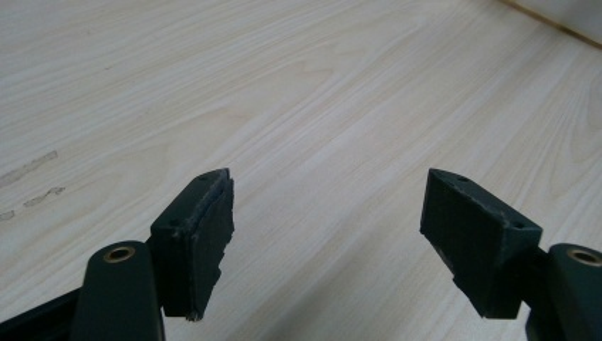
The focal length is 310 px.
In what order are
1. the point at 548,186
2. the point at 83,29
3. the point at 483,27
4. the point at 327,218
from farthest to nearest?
the point at 483,27 → the point at 83,29 → the point at 548,186 → the point at 327,218

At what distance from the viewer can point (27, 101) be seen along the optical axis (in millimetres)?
200

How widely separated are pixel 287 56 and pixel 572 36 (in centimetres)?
27.9

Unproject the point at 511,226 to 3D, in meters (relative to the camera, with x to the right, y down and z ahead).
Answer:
(0.048, 0.013, 0.069)

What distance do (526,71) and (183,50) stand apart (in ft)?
0.923

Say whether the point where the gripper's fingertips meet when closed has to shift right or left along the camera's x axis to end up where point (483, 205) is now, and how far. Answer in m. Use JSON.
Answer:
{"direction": "right", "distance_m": 0.036}

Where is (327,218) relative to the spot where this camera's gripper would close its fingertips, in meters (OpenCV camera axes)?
(0.004, 0.018, 0.053)

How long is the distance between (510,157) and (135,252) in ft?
0.723

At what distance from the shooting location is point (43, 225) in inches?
6.06

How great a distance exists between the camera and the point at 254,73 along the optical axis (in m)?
0.231

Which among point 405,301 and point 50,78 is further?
point 50,78

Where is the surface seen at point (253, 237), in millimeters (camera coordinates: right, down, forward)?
(-24, 34, 157)

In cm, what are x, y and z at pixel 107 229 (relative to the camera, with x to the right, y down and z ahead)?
(-9.8, 3.0, 15.5)

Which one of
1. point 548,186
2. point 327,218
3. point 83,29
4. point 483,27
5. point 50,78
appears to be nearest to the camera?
point 327,218

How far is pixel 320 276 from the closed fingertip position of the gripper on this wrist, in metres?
0.056

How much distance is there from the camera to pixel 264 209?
0.167 meters

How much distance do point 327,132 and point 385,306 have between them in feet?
0.355

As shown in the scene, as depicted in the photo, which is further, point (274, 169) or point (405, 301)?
point (274, 169)

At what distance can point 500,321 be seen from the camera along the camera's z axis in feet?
0.451

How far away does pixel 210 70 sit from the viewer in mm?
230

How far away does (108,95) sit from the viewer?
0.682 feet

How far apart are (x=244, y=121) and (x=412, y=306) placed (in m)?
0.143

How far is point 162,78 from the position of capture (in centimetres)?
22.1

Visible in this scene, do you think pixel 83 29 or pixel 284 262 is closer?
pixel 284 262

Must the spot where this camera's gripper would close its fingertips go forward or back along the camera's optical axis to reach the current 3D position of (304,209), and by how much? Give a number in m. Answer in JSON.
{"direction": "forward", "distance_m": 0.055}

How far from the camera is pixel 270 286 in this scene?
0.473 feet

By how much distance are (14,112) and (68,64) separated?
52mm
